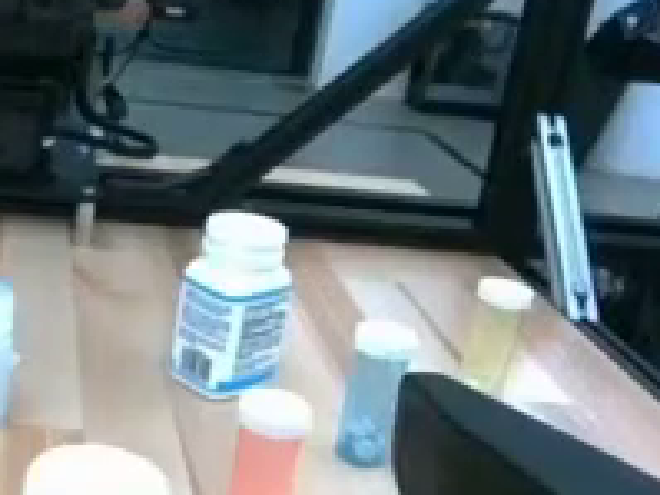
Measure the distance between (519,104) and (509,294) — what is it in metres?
0.270

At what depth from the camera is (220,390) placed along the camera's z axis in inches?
20.81

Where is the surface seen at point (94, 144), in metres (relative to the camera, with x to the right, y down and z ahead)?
(-0.174, -0.076, 0.778)

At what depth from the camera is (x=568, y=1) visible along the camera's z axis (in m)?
0.777

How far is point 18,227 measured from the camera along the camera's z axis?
70.1cm

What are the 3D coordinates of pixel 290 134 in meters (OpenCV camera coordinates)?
(-0.032, -0.080, 0.773)

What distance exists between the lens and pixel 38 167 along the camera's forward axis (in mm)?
735

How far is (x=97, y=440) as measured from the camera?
469mm

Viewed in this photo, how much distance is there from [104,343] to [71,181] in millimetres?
200

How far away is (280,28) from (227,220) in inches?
133.09

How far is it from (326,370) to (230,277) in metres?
0.102

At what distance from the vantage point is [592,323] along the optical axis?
29.16 inches

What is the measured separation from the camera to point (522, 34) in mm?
794

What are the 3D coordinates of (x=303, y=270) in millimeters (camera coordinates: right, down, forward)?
(-21, 15, 733)

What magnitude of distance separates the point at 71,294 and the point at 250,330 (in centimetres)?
14.3

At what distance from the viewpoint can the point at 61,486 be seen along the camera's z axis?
0.280 m

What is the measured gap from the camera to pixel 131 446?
0.469 m
